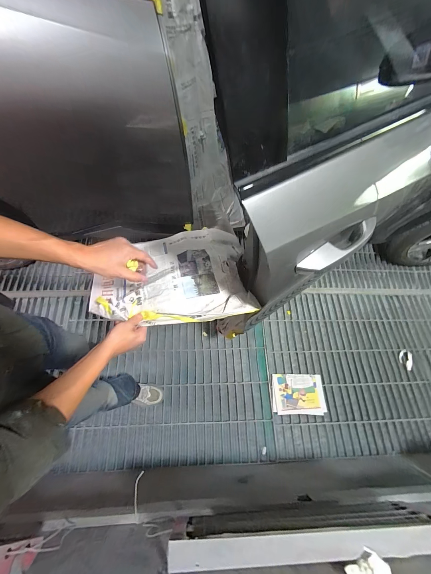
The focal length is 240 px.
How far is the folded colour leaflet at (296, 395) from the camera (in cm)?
128.1
